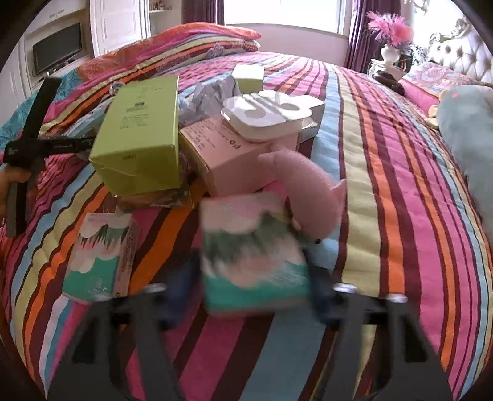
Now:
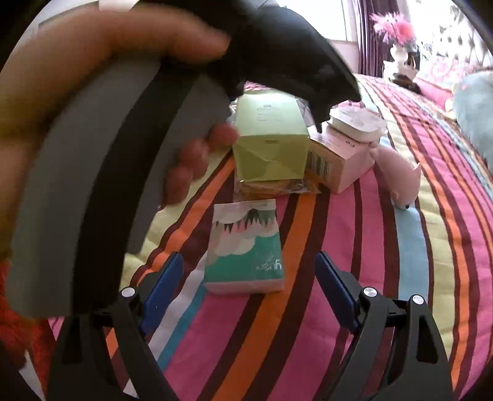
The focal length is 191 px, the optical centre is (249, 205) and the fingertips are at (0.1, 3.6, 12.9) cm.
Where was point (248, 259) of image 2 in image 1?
[85, 280]
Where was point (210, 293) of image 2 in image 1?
[75, 302]
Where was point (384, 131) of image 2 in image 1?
[302, 126]
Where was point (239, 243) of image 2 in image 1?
[84, 261]
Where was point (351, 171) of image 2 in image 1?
[234, 180]
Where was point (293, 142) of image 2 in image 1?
[151, 155]
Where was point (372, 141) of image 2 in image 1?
[273, 140]
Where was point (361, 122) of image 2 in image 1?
[262, 112]
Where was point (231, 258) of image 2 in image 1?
[77, 275]
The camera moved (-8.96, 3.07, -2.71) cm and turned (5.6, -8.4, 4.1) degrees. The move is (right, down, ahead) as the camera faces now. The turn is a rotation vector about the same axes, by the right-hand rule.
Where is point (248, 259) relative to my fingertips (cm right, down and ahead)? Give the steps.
In image 1: (85, 280)
Lens distortion: too large to triangulate
Depth ≈ 12.5 cm
Right of the camera ≈ -0.1 cm
Down from the camera ≈ 3.7 cm
Offset = (right, down, depth) - fingertips = (-0.1, 3.7, 12.5) - (0.1, 3.6, 12.9) = (-0.2, 0.1, -0.4) cm
Between the fingers? yes
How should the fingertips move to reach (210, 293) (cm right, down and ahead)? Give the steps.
In image 1: (75, 302)
Lens distortion: too large to triangulate
Depth ≈ 12.5 cm
Right of the camera ≈ -2.8 cm
Down from the camera ≈ 6.4 cm
Offset = (right, down, depth) - fingertips = (-2.8, 6.4, 12.5) - (0.1, 3.6, 12.9) = (-2.9, 2.8, -0.4) cm
Between the fingers? no
